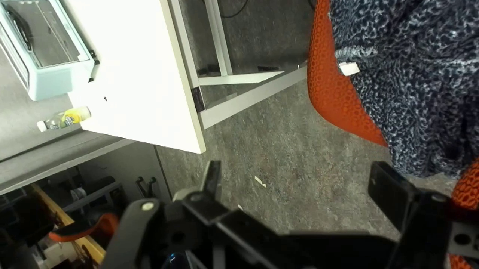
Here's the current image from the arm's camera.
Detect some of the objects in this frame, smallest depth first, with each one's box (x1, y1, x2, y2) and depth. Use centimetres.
orange chair: [307, 0, 479, 269]; 77.3 cm
light blue glass box: [0, 0, 95, 101]; 87.4 cm
yellow labeled plastic bottle: [37, 106, 91, 132]; 121.1 cm

